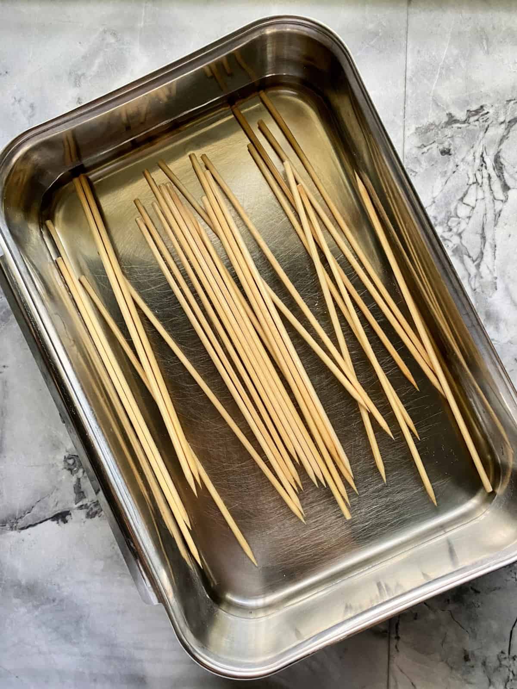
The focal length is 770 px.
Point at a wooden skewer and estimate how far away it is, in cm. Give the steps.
Position in the image: (285, 339)
Endpoints: (208, 174), (349, 513)
Apparent size = sqrt((349 - 208)^2 + (513 - 174)^2) = 367 px
Real size ≈ 21.9 cm
Distance from the camera = focal length * real size / apparent size = 770 * 21.9 / 367 = 45.9 cm
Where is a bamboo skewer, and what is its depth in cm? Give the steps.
Position in the image: (387, 389)
Endpoints: (250, 149), (434, 501)
Apparent size = sqrt((434 - 250)^2 + (501 - 149)^2) = 397 px
Real size ≈ 24.1 cm
Distance from the camera = focal length * real size / apparent size = 770 * 24.1 / 397 = 46.7 cm
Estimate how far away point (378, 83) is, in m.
0.482
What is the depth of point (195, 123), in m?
0.484
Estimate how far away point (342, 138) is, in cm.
48.5
